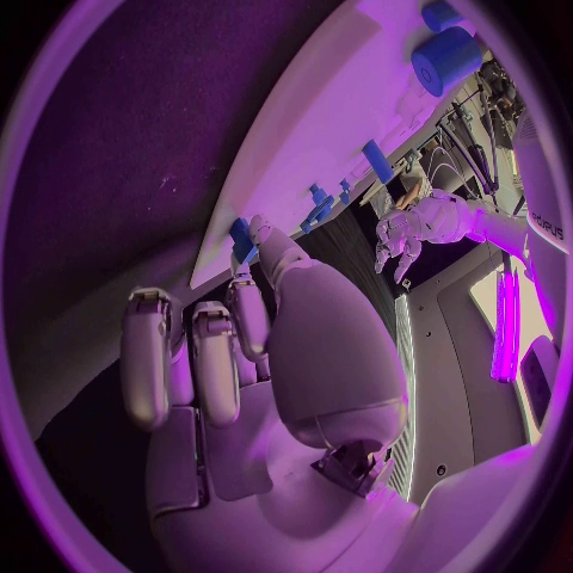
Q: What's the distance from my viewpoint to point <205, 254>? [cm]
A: approximately 13.2 cm
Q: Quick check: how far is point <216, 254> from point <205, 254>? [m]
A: approximately 0.017 m
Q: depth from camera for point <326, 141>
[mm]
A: approximately 82 mm
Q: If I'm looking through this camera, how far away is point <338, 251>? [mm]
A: approximately 1573 mm
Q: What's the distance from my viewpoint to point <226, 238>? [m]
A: approximately 0.136 m
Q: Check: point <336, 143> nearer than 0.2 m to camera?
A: yes
